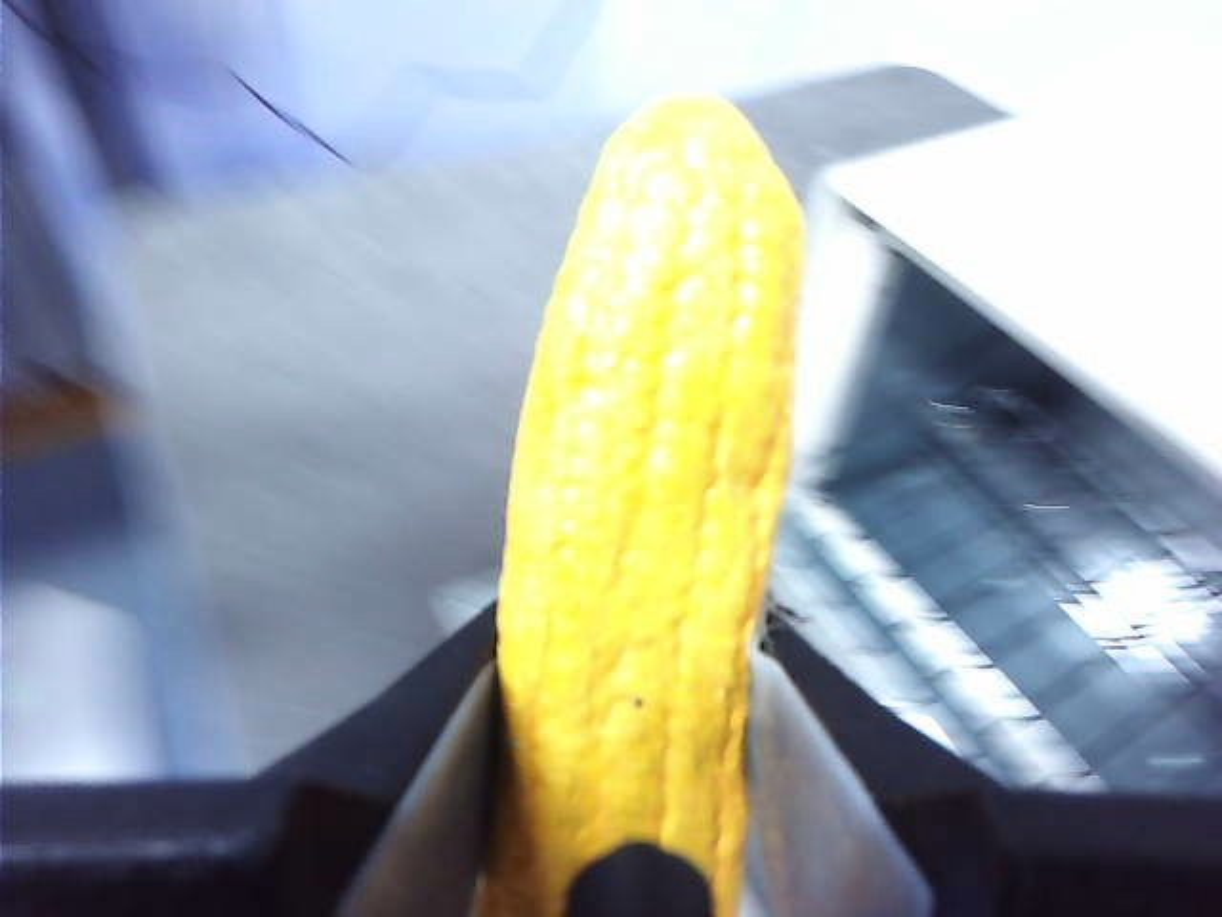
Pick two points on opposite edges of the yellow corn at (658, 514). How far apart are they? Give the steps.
Physical span ≈ 3.3 cm
Endpoints: (508, 497), (773, 528)
Apparent span = √((773 - 508)² + (528 - 497)²) = 267 px
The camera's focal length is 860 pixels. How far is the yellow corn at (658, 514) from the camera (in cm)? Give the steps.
Depth = focal length × physical span / apparent span = 860 × 3.3 / 267 = 10.6 cm
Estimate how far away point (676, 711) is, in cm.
10.1
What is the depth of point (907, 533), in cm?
40.6
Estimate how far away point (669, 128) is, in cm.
10.6
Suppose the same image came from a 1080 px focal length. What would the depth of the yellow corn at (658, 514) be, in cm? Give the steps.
Depth = focal length × physical span / apparent span = 1080 × 3.3 / 267 = 13.3 cm
